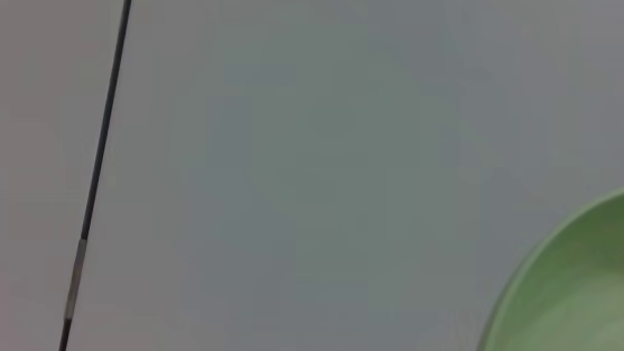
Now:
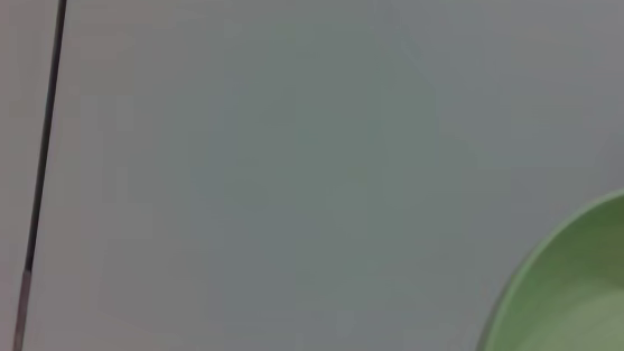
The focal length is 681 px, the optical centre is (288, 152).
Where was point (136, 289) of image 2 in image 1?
[183, 267]
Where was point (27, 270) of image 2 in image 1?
[83, 239]
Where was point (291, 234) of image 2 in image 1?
[336, 224]
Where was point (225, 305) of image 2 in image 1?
[268, 288]
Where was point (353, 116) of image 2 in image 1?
[404, 111]
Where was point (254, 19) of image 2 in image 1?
[313, 11]
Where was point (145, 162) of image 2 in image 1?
[199, 144]
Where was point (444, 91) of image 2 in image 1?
[495, 92]
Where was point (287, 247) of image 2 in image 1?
[331, 236]
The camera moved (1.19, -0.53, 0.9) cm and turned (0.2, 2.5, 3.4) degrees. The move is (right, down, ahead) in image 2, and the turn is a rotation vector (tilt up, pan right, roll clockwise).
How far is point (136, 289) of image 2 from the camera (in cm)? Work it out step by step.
Match in image 1: (183, 267)
Lens distortion: small
With the camera's turn undone = (183, 267) rotated by (-0.2, -2.5, -3.4) degrees = (159, 277)
Parallax in x = 159 - 136 = 23 px
Pixels from centre = 159 - 288 = -129 px
Depth = (focal length · move right - pixels from centre · move ahead) / parallax = (681 · 1.19 - (-129) · 0.9) / 23 = (810.39 - (-116.1)) / 23 = 926.49 / 23 = 40.3 cm
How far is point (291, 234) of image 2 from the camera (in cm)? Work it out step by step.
Match in image 1: (336, 224)
Lens distortion: small
With the camera's turn undone = (336, 224) rotated by (-0.2, -2.5, -3.4) degrees = (310, 224)
Parallax in x = 310 - 291 = 19 px
Pixels from centre = 310 - 288 = 22 px
Depth = (focal length · move right - pixels from centre · move ahead) / parallax = (681 · 1.19 - 22 · 0.9) / 19 = (810.39 - 19.8) / 19 = 790.59 / 19 = 41.6 cm
